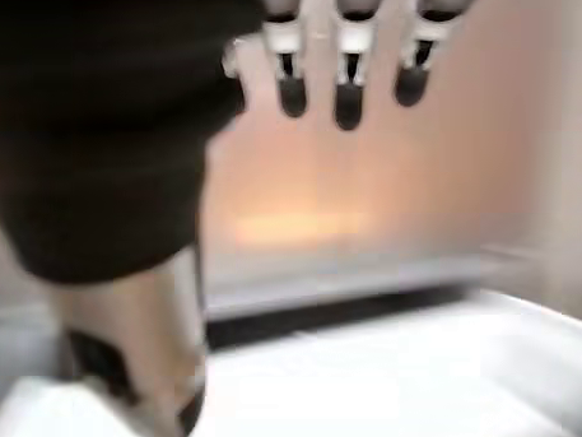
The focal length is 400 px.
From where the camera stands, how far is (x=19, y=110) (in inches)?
2.27

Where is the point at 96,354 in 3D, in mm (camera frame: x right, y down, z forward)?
(-41, 29, 87)

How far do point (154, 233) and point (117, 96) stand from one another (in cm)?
2.6

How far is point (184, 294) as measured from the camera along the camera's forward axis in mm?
86

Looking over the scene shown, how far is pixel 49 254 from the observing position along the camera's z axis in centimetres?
7.3

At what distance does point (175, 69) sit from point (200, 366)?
3.37 inches

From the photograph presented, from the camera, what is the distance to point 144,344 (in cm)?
8.9

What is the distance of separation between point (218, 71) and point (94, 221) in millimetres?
33

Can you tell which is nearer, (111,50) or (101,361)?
(111,50)

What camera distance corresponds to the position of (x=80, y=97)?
5.7 centimetres

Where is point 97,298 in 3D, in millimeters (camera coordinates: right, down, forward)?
(-36, 15, 78)

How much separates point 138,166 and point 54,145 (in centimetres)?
1.2

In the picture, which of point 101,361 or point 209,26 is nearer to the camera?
point 209,26

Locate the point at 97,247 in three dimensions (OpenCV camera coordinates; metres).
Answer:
(-0.034, 0.005, 0.073)

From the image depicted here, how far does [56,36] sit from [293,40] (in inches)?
4.58

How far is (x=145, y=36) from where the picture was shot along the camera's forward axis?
0.054 metres

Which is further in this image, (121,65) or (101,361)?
(101,361)

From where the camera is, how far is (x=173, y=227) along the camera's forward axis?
3.02 inches

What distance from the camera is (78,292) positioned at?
7.7 centimetres

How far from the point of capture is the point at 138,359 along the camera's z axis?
9.4 cm

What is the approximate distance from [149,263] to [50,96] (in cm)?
3.4
